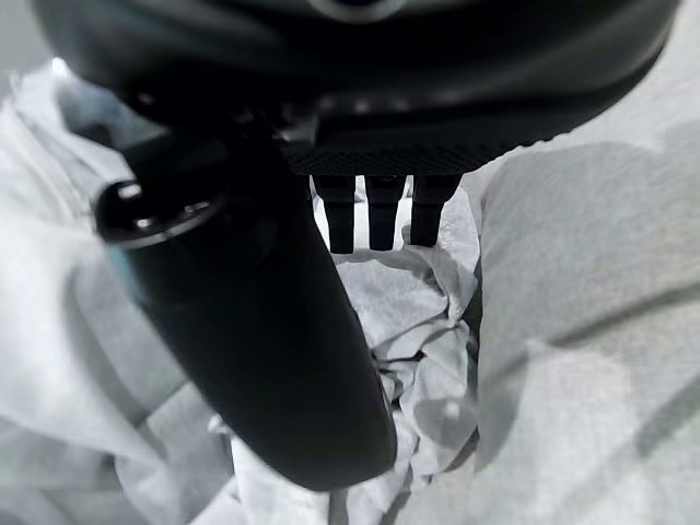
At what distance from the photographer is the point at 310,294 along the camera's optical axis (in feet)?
0.216

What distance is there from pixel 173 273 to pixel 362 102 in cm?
4.1

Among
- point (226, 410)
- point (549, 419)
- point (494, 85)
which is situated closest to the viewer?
point (494, 85)

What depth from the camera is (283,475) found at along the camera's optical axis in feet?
0.294

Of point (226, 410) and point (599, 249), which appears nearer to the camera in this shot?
point (226, 410)

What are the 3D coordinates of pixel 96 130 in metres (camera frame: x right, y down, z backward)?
(-0.038, -0.022, -0.050)

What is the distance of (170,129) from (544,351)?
0.430ft

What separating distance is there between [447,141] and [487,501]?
0.117m

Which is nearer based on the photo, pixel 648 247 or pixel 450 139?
pixel 450 139

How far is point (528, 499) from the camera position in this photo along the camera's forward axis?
3.96 inches

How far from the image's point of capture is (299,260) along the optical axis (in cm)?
6.3

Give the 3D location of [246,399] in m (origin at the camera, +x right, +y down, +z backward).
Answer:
(-0.022, 0.027, -0.072)

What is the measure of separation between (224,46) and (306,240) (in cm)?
3.2

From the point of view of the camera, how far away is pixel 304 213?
2.47 inches

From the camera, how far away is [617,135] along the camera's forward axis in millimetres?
144

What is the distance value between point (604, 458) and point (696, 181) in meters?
0.100

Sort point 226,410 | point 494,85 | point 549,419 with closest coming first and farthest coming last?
1. point 494,85
2. point 226,410
3. point 549,419

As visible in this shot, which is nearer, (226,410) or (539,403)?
(226,410)

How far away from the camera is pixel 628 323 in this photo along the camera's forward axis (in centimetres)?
10.7

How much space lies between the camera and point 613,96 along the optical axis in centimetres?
5.6

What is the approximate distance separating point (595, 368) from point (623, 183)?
77 millimetres

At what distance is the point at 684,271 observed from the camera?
103 mm

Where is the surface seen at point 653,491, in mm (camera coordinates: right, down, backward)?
(77, 56, -82)
